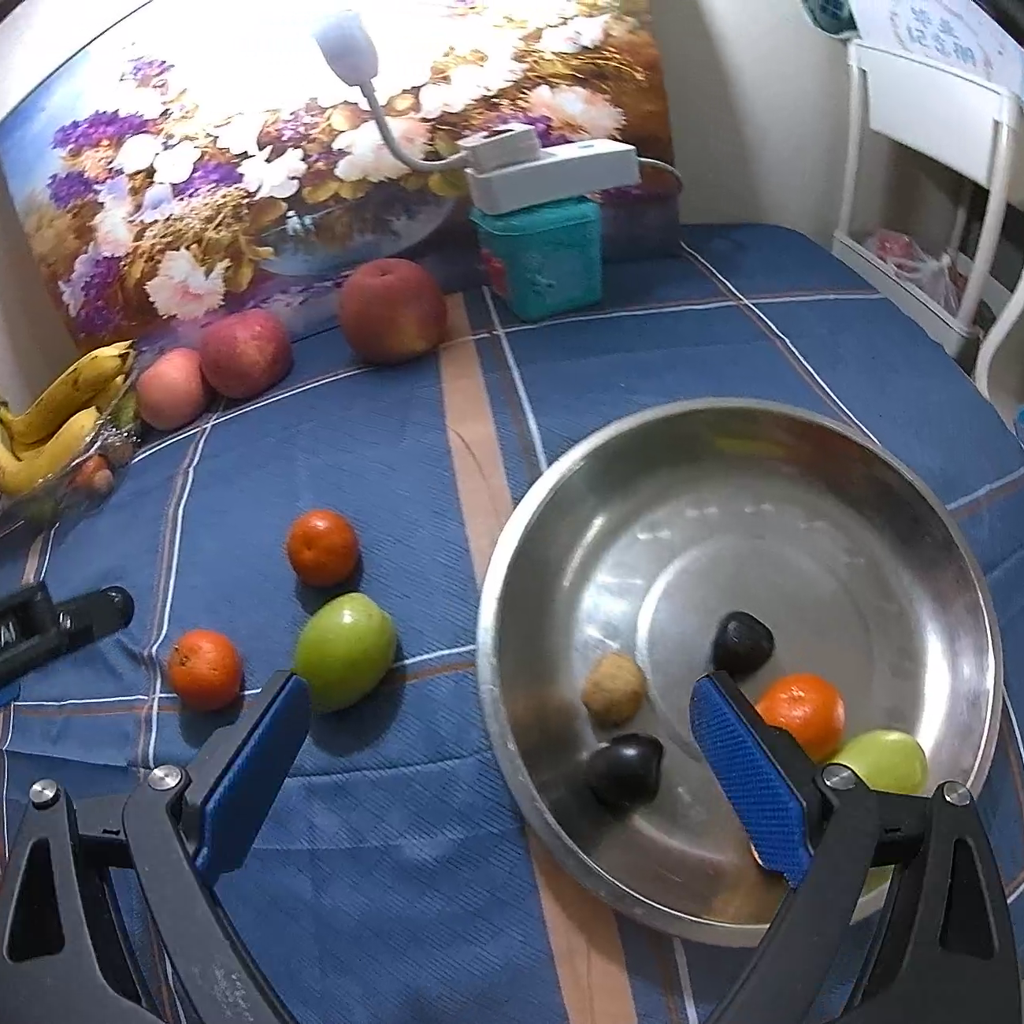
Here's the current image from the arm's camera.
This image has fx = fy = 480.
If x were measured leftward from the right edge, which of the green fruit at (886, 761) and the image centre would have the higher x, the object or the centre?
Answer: The centre.
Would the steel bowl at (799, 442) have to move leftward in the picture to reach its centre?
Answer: Yes.
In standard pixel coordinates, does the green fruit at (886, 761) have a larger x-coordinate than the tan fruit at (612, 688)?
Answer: Yes.
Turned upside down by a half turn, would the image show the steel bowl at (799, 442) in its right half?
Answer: No.
